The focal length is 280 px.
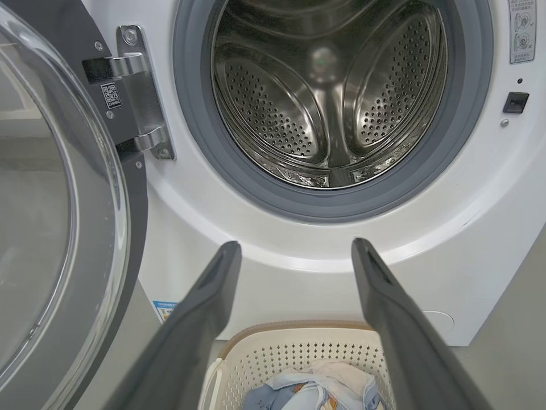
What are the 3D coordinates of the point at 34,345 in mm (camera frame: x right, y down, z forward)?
(-164, 97, 205)

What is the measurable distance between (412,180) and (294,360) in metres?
0.338

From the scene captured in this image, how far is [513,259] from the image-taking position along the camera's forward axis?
34.8 centimetres

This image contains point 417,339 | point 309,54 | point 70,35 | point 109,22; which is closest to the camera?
point 417,339

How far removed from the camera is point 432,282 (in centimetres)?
39.1

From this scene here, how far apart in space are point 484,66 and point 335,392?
1.452 ft

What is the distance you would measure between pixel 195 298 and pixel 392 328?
0.052 meters

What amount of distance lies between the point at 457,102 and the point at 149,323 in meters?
0.644

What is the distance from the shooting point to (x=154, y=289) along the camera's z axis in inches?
18.40

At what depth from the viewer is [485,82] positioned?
25.1 centimetres

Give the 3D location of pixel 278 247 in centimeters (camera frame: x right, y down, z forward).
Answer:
(0.9, 6.1, 40.5)

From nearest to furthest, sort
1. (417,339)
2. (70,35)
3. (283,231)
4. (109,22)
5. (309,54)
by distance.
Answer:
1. (417,339)
2. (70,35)
3. (109,22)
4. (283,231)
5. (309,54)

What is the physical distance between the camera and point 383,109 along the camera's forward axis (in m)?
0.570

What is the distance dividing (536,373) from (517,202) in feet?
1.237

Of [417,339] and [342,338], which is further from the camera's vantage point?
[342,338]

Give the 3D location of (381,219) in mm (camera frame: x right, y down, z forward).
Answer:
(145, 20, 362)

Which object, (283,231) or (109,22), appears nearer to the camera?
(109,22)

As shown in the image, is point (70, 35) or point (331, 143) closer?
point (70, 35)

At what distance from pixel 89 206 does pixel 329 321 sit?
13.64 inches

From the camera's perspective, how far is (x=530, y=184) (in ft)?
0.936

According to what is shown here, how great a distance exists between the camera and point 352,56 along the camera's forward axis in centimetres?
51.8

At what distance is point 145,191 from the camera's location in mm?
313

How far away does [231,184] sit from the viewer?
355 mm
